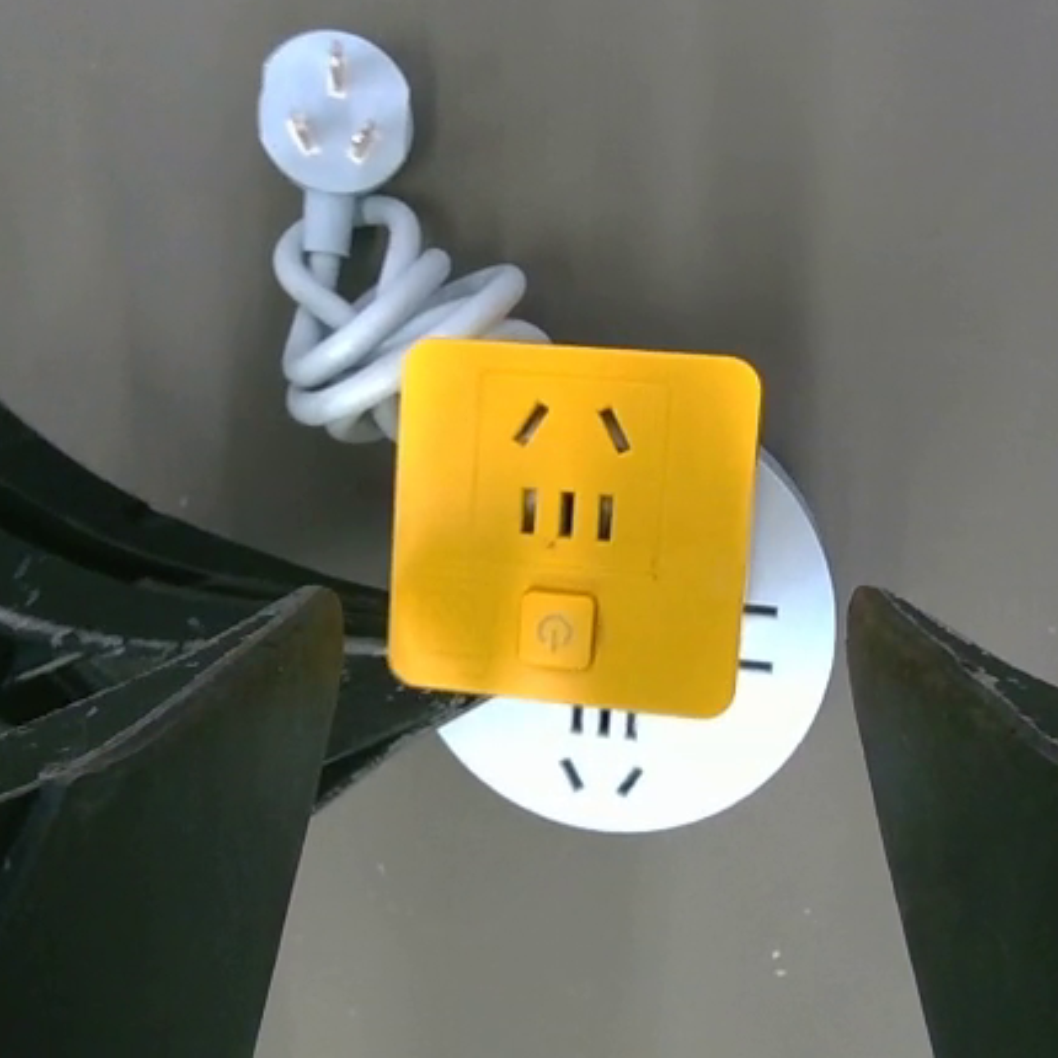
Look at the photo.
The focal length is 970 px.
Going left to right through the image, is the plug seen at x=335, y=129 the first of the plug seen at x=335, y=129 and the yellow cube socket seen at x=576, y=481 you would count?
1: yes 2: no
1: yes
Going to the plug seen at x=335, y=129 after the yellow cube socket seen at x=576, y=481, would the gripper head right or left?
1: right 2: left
2: left
